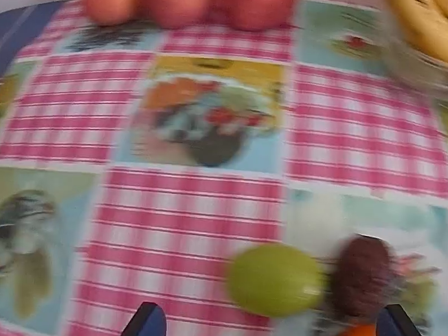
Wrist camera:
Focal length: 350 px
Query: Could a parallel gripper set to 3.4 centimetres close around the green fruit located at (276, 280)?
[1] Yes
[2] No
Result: [2] No
